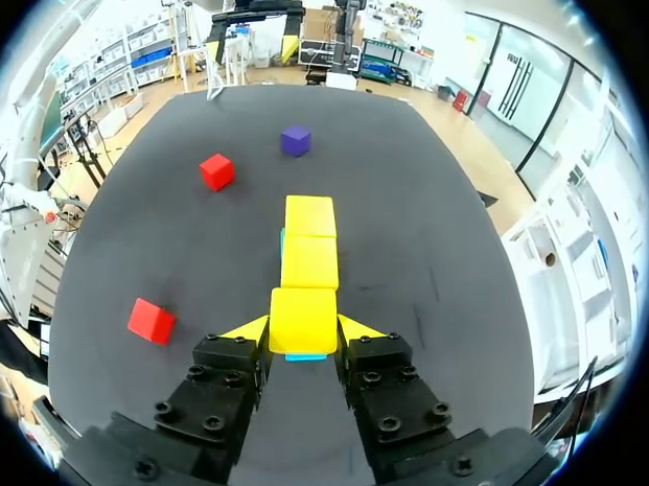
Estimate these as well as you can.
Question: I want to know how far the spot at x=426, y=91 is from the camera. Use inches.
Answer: Somewhere near 123.8 in.

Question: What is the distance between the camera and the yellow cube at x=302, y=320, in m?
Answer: It's roughly 0.096 m from the lens.

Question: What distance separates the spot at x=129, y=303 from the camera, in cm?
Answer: Around 15.5 cm.

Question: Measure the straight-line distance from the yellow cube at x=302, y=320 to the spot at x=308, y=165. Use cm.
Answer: About 23.7 cm apart.

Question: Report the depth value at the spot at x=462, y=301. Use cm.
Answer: 20.8 cm, roughly.

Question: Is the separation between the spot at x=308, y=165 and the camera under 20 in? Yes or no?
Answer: Yes

